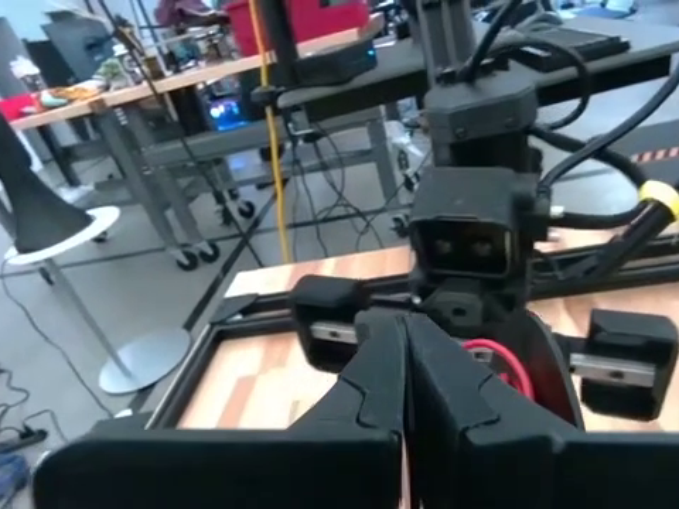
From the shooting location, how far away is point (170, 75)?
6.982 ft

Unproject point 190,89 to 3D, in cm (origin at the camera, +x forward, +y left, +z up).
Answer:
(234.5, 74.8, 82.9)

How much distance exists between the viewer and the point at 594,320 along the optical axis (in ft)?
0.63

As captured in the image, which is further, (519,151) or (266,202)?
(266,202)

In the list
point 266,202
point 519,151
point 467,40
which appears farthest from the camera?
point 266,202

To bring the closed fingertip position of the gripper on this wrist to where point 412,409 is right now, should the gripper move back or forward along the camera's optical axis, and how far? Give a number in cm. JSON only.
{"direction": "back", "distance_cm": 2.3}

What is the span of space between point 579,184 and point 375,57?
1.83 meters

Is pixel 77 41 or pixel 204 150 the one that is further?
pixel 77 41

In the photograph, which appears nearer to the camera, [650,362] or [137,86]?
[650,362]

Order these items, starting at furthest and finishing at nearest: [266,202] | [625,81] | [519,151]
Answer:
[266,202] → [625,81] → [519,151]

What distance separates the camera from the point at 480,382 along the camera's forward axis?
7.0 cm

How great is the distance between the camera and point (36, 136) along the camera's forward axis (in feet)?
10.63

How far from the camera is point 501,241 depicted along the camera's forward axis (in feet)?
0.66

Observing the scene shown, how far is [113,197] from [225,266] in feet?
3.42

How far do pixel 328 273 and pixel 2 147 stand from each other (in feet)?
4.44

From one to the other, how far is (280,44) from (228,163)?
1.94m

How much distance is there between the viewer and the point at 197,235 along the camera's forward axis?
2.63 m

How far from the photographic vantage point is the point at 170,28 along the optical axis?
199.6 centimetres

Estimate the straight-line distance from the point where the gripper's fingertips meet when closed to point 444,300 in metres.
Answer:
0.12

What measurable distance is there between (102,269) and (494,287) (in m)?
3.21

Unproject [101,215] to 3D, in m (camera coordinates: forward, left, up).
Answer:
(1.746, 0.886, 0.144)

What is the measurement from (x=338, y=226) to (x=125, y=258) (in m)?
1.56

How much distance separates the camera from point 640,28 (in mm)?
865

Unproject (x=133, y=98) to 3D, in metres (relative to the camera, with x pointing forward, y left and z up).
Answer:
(2.153, 0.945, 0.719)

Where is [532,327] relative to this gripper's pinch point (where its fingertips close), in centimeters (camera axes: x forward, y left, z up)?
(8.4, -6.7, -1.1)

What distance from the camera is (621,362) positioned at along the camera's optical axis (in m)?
0.20

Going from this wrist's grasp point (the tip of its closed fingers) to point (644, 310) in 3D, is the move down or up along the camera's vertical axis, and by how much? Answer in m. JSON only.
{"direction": "down", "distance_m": 0.041}
